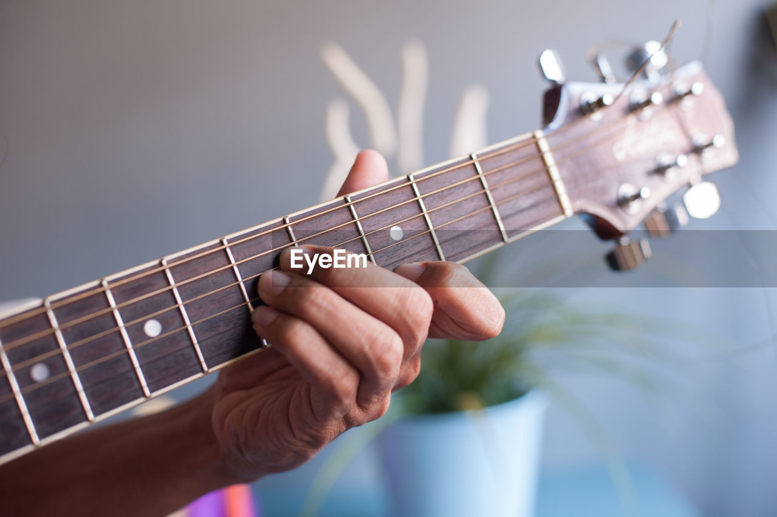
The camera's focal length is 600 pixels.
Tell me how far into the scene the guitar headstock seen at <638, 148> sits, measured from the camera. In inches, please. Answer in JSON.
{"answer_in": 12.8}
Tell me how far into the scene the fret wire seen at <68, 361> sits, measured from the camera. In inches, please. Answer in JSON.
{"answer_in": 9.1}
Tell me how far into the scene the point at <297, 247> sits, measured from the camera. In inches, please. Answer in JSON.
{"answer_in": 9.9}
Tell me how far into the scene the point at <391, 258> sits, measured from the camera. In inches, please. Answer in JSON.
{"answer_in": 10.5}
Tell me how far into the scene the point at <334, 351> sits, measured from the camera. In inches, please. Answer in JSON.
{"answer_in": 9.4}
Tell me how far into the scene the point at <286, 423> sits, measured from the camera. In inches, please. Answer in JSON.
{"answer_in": 11.0}
